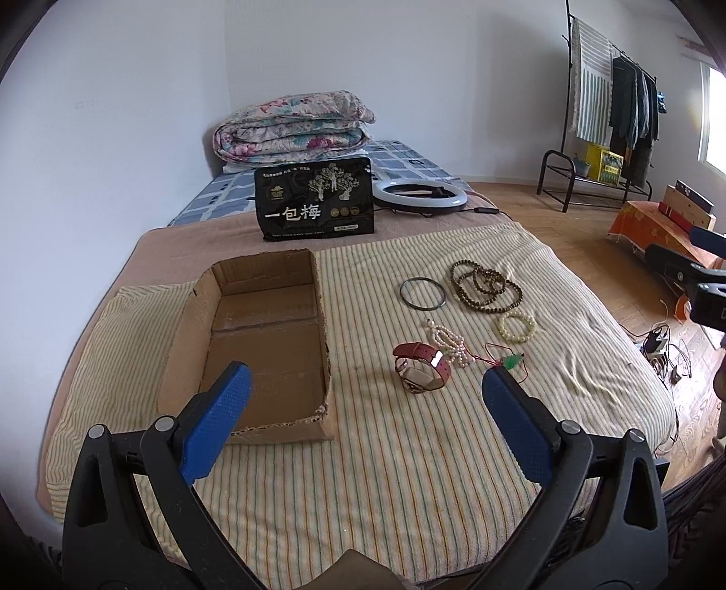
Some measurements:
Question: What depth would a depth sensor at the camera report for the point at <471, 463>? I need it in cm.
Answer: 21.3

Question: Ranking the point at <272, 353> and the point at <167, 308> by distance from the camera, which comes out farther?
Answer: point at <167, 308>

Question: If you measured from the camera, would the point at <399, 157> or the point at <280, 193> be closer?
Answer: point at <280, 193>

Question: If I drew a straight line from the point at <446, 156> to the point at <272, 353>, how long would it be? I need it in cm.
Answer: 188.0

Question: What's the range from the camera to the point at <446, 156>? I need it in cm.
Answer: 176.2

Question: Along the viewing direction, how far away is the point at <479, 175>? I need it in cm.
Answer: 187.8

